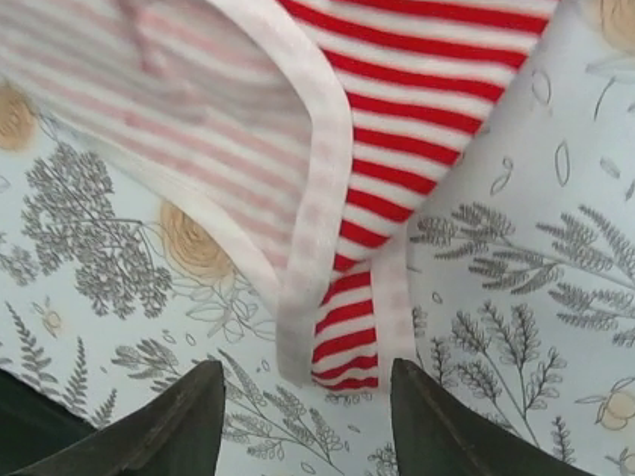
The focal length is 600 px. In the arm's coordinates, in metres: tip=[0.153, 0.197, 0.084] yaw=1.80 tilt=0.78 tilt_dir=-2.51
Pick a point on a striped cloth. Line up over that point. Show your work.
Striped cloth: pixel (292, 80)
Spot straight below the gripper: (356, 338)
Gap right in the image: about -0.020 m
Gap up in the image: about 0.079 m
Image right, in the arm's axes = (cos(yaw), sin(yaw)) = (cos(1.80), sin(1.80)) = (-0.227, 0.974)
Image up, in the arm's axes = (-sin(yaw), cos(yaw)) = (-0.974, -0.227)
Move = gap right * image right + gap up * image up = -0.020 * (-0.227, 0.974) + 0.079 * (-0.974, -0.227) = (-0.072, -0.037) m
New position = tip + move = (0.153, 0.197) + (-0.072, -0.037) = (0.081, 0.160) m
Length of the move = sqrt((-0.072)^2 + (-0.037)^2) = 0.081 m
Lined up to begin with (within 0.02 m)? 0.081 >= 0.02, so no
